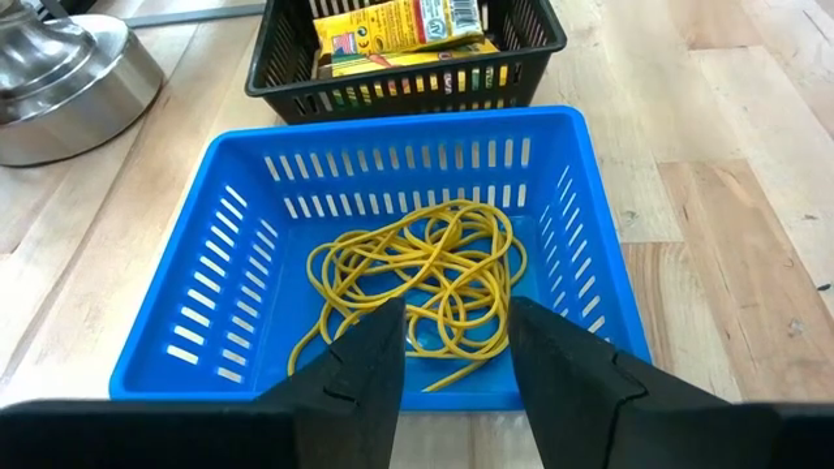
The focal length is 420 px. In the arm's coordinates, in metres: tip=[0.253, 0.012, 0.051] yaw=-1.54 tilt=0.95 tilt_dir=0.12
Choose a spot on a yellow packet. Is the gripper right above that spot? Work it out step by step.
Yellow packet: at (400, 25)
Spot straight below the gripper: (467, 380)
Offset right in the image ≈ -0.023 m
Offset up in the image ≈ 0.180 m
Image right, in the arm's axes = (cos(yaw), sin(yaw)) = (cos(-1.54), sin(-1.54)) = (0.031, -1.000)
Image up, in the arm's axes = (-sin(yaw), cos(yaw)) = (1.000, 0.031)
Move = offset right × image right + offset up × image up = -0.023 × (0.031, -1.000) + 0.180 × (1.000, 0.031) = (0.179, 0.029) m
New position = tip + move = (0.253, 0.012) + (0.179, 0.029) = (0.432, 0.041) m
Length of the move = √(0.179² + 0.029²) = 0.181 m
Lined up (within 0.02 m)? 0.181 ≥ 0.02, so no
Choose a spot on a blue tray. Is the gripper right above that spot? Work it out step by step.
Blue tray: at (302, 183)
Spot straight below the gripper: (467, 380)
Offset right in the image ≈ -0.069 m
Offset up in the image ≈ 0.085 m
Image right, in the arm's axes = (cos(yaw), sin(yaw)) = (cos(-1.54), sin(-1.54)) = (0.031, -1.000)
Image up, in the arm's axes = (-sin(yaw), cos(yaw)) = (1.000, 0.031)
Move = offset right × image right + offset up × image up = -0.069 × (0.031, -1.000) + 0.085 × (1.000, 0.031) = (0.083, 0.072) m
New position = tip + move = (0.253, 0.012) + (0.083, 0.072) = (0.336, 0.084) m
Length of the move = √(0.083² + 0.072²) = 0.110 m
Lined up (within 0.02 m)? 0.110 ≥ 0.02, so no
